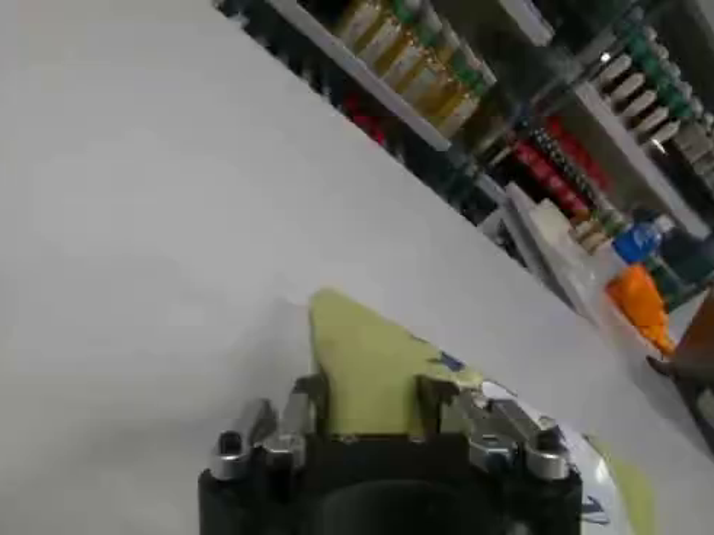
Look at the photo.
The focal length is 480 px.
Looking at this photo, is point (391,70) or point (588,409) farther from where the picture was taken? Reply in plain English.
Point (391,70) lies farther out.
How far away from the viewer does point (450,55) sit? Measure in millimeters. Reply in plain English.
Estimated at 1211 millimeters.
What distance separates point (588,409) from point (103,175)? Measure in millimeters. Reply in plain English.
Somewhere around 454 millimeters.
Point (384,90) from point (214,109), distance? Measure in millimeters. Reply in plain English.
949 millimeters or so.
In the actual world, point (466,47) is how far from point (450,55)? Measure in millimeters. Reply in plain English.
Around 42 millimeters.
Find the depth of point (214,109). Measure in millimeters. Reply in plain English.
Roughly 317 millimeters from the viewpoint.
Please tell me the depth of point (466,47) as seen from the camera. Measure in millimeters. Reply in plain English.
1197 millimeters or so.
